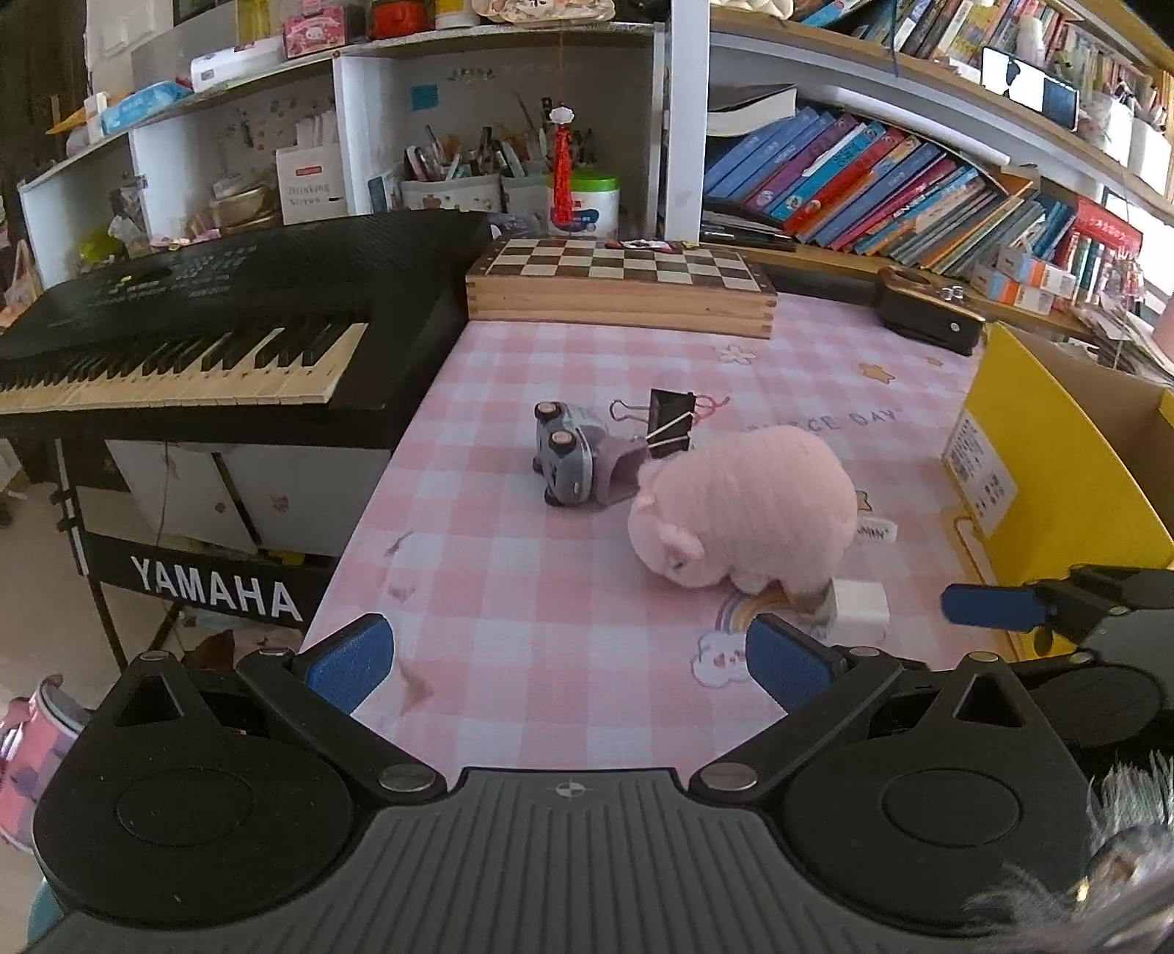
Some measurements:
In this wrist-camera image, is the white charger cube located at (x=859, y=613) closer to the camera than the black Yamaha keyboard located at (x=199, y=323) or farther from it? closer
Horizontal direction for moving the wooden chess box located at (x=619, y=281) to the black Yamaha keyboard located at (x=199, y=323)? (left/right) left
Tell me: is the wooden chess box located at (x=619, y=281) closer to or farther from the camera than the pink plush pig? farther
